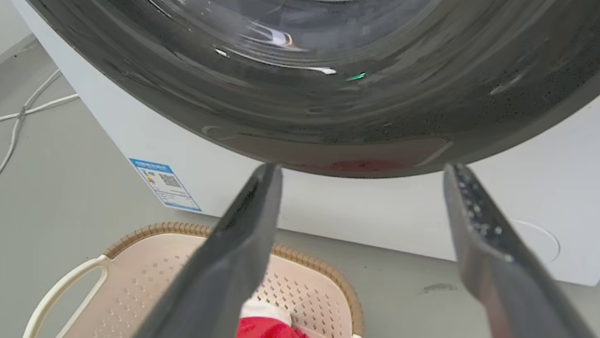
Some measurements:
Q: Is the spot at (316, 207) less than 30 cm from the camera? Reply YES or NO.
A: NO.
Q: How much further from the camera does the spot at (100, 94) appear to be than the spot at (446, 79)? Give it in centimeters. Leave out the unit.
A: 24.1
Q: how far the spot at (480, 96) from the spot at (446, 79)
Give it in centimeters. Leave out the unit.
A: 2.6
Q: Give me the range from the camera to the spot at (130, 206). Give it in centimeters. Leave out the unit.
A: 78.1
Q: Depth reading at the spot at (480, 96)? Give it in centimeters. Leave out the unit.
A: 26.5
